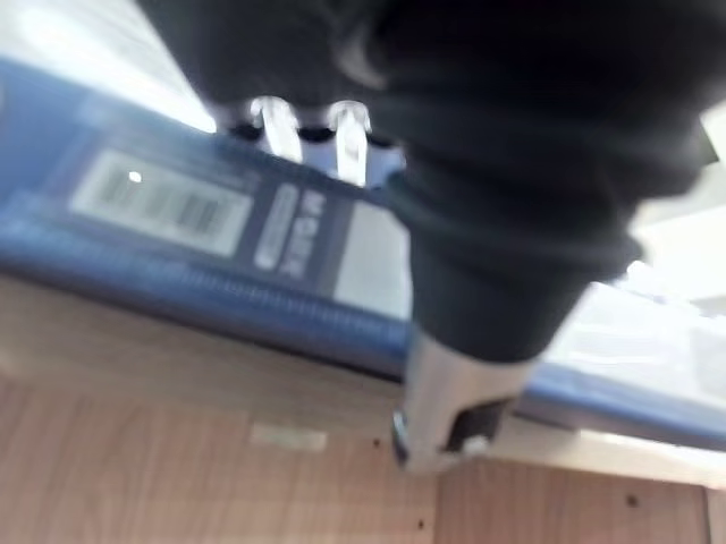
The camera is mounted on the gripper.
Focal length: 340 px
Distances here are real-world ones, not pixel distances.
The distance separating point 227,105 and point 553,433 is roughly 19.6 centimetres.
The depth of point 553,433 is 17.4 centimetres.
The z-distance from the camera to point 694,406 is 12.5 centimetres.
Comparing point 225,405 with point 512,428, the nearer to the camera is point 225,405.
The depth of point 264,299 is 8.2 centimetres.
The distance from the camera to point 227,105 is 7.4 centimetres.
The z-distance from the camera to point 361,248 is 9.4 centimetres.
